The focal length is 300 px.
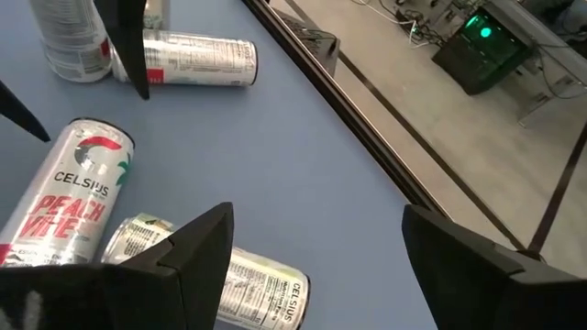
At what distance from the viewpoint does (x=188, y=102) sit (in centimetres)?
35.4

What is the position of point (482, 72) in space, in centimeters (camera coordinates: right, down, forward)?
(147.6, -73.6, 234.2)

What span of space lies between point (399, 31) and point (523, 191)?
5.309 ft

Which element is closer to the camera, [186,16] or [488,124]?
[186,16]

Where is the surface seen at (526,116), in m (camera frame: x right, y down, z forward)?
(2.049, -0.432, 2.622)

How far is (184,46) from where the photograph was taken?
32.6 centimetres

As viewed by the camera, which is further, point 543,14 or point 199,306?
point 543,14

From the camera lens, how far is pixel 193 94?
36.1cm

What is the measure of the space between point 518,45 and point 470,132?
695 millimetres

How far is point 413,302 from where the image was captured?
0.331 m

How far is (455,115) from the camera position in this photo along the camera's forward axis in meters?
2.251

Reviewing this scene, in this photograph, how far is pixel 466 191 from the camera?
1859 mm

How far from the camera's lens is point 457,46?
2.398m

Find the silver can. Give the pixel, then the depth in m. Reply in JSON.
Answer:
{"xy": [238, 274], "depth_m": 0.228}

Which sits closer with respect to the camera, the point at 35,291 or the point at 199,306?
the point at 35,291

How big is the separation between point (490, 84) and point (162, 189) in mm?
2838

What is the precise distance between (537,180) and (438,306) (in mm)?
2784

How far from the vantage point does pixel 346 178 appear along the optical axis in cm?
38.4
